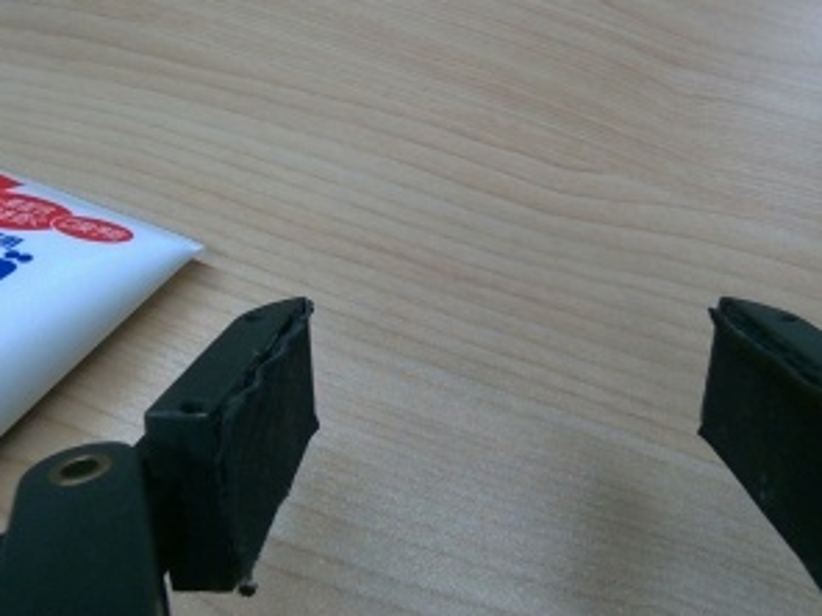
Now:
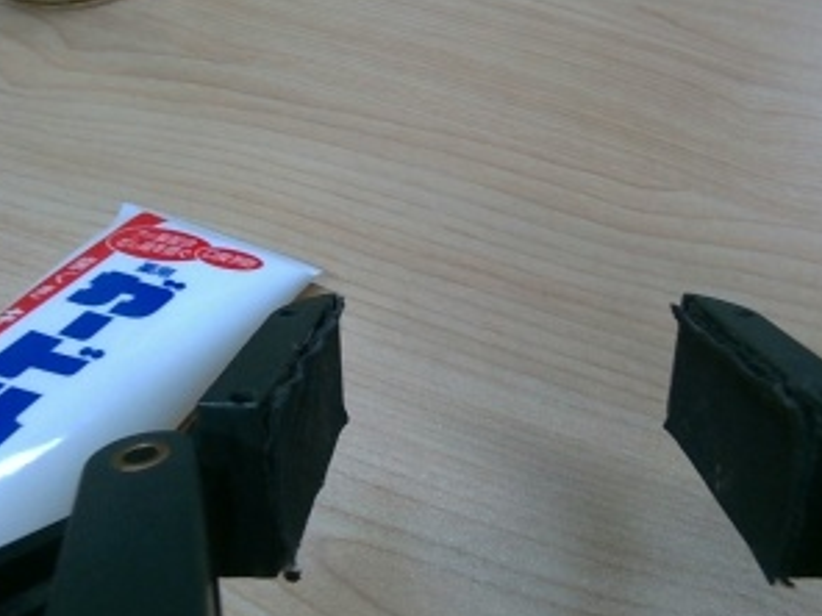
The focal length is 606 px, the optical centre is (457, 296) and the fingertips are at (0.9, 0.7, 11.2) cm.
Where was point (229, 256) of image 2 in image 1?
[92, 227]
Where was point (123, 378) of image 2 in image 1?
out of view
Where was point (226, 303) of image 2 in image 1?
[83, 279]
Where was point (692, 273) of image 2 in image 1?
[616, 258]
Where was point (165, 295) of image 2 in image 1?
[5, 268]
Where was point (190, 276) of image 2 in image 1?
[40, 247]
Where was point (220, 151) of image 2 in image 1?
[102, 113]
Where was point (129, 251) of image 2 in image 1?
out of view
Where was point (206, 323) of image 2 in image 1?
[57, 300]
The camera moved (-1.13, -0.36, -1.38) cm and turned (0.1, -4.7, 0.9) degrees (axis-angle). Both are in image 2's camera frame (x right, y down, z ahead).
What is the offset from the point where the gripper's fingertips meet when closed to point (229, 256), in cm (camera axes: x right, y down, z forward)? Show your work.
In image 1: (92, 227)
Lens distortion: small
Corrected for the turn = (92, 227) rotated by (-0.1, 4.7, -0.9) degrees = (156, 236)
Shift in x = 156 - 229 = -73 px
Pixels from centre = 156 - 457 = -301 px
Depth = (focal length * move right - pixels from centre * move ahead) / shift = (606 * (-1.13) - (-301) * (-1.38)) / (-73) = (-684.78 - 415.38) / (-73) = -1100.16 / (-73) = 15.1 cm
Right of the camera = (x - centre x) * depth / focal length = (229 - 457) * 15.1 / 606 = -5.7 cm
Down from the camera = (y - centre y) * depth / focal length = (256 - 296) * 15.1 / 606 = -1.0 cm
From the fingertips = (right, down, depth) - fingertips = (-5.7, -1.0, 15.1) - (0.9, 0.7, 11.2) = (-6.6, -1.7, 3.9) cm
Would closing now pinch that exact spot? no
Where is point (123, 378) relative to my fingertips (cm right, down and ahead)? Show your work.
In image 1: out of view, so can't triangulate
Estimated depth ≈ 12.0 cm
Right of the camera = (x - centre x) * depth / focal length = (123 - 457) * 12.0 / 606 = -6.6 cm
Down from the camera = (y - centre y) * depth / focal length = (378 - 296) * 12.0 / 606 = 1.6 cm
From the fingertips = (right, down, depth) - fingertips = (-6.6, 1.6, 12.0) - (0.9, 0.7, 11.2) = (-7.5, 0.9, 0.8) cm
Would closing now pinch that exact spot? no
